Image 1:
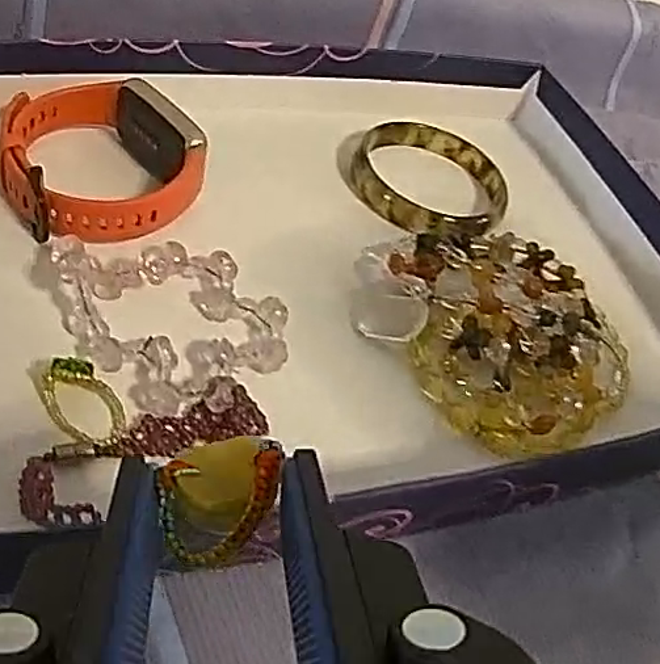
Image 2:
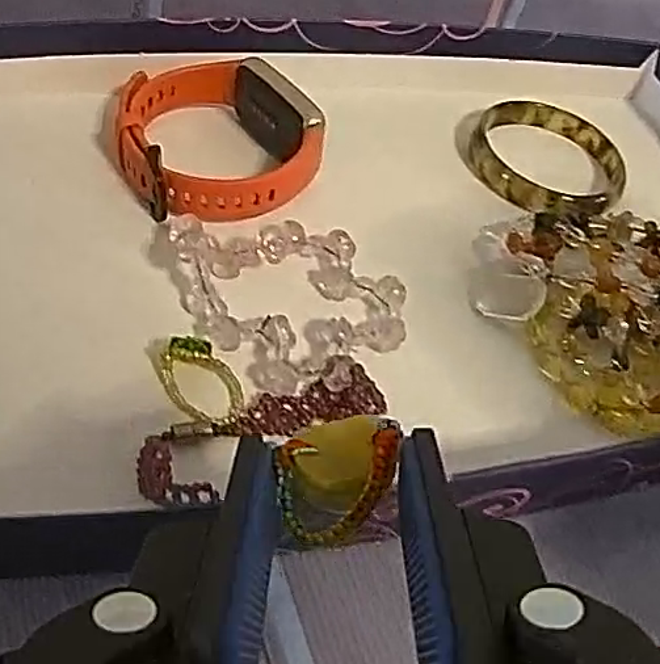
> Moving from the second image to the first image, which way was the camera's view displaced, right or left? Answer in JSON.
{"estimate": "right"}
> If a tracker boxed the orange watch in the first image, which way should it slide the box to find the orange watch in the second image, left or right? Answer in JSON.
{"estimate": "right"}
